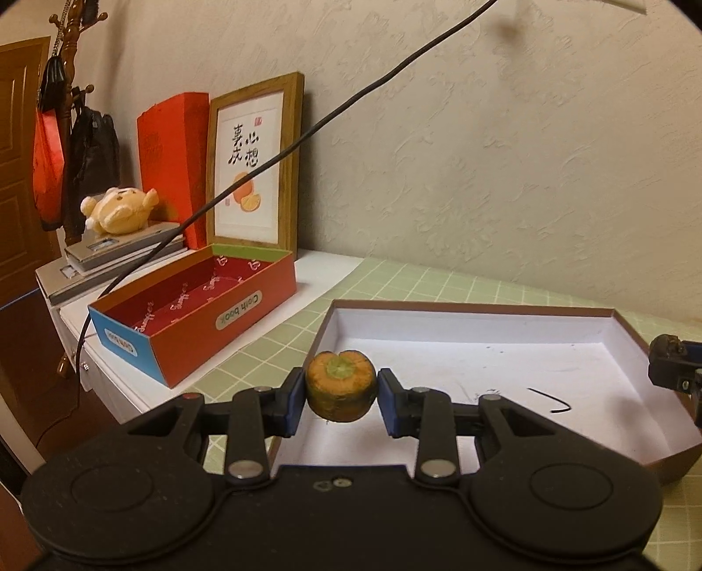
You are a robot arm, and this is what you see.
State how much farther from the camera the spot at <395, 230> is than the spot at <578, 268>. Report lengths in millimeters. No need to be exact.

Around 141 millimetres

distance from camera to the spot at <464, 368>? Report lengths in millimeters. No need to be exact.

Around 291 millimetres

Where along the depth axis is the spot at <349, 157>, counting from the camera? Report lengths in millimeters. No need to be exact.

Around 537 millimetres

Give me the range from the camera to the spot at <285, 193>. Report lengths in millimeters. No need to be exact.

Around 542 millimetres

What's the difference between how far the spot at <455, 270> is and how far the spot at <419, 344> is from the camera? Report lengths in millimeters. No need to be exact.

Around 194 millimetres

